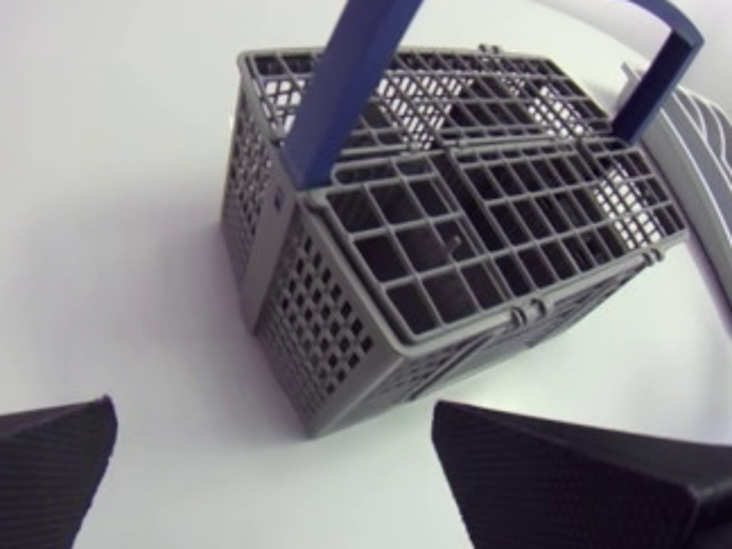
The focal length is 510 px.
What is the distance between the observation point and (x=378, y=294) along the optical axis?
0.500ft

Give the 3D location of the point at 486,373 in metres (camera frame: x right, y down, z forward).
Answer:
(0.075, 0.059, 0.302)

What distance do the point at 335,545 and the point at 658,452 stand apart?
0.653 ft

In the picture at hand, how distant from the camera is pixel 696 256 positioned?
476mm

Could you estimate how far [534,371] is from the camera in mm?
314

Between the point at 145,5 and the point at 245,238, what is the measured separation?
0.32 m

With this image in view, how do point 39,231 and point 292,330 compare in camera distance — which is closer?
point 292,330

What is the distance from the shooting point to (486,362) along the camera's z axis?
0.906ft

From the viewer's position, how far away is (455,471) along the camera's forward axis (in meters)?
0.10

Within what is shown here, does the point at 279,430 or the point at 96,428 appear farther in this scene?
the point at 279,430

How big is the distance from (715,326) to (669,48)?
322mm

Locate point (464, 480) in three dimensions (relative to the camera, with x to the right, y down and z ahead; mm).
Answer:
(21, 41, 96)

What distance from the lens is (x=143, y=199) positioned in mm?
285

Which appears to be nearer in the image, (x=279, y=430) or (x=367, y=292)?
(x=367, y=292)

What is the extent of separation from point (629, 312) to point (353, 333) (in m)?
0.31

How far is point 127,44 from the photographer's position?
1.186 ft

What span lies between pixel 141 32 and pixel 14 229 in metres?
0.23

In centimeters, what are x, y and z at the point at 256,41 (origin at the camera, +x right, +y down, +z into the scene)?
(-9.0, -20.6, 41.0)

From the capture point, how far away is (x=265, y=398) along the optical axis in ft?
0.81

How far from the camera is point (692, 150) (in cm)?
55.5

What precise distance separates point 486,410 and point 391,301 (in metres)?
0.07

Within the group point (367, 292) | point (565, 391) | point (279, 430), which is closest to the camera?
point (367, 292)

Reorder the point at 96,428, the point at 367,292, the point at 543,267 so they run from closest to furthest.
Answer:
the point at 96,428
the point at 367,292
the point at 543,267
